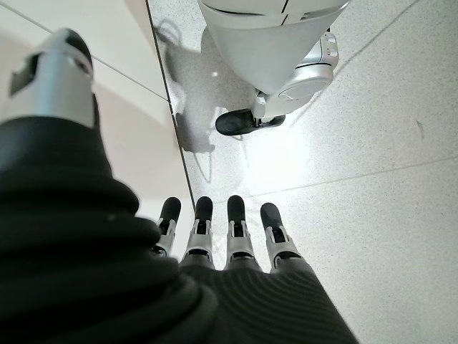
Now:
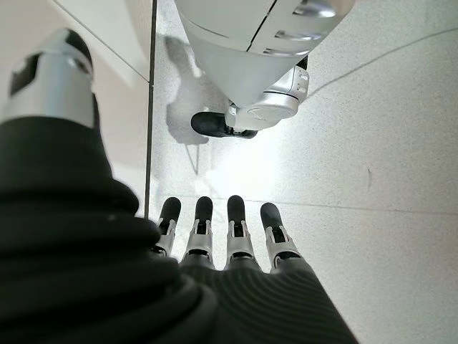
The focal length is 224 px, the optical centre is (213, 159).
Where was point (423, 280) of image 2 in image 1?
out of view
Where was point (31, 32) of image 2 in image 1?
hidden
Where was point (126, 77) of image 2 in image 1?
[148, 101]
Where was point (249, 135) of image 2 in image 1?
[277, 122]
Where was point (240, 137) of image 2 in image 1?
[268, 127]
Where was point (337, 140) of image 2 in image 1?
[373, 100]
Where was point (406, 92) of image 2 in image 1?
[433, 28]
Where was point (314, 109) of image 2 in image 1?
[338, 75]
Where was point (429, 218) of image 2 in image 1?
out of view
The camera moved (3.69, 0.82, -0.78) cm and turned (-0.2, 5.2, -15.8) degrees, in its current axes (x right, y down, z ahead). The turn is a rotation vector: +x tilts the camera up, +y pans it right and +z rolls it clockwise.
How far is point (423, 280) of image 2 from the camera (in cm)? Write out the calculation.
Match in image 1: out of view, so can't triangulate
Depth by eye ≈ 66.6 cm
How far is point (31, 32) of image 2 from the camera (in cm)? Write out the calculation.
Match in image 1: hidden, so can't triangulate
Depth by eye ≈ 23.3 cm
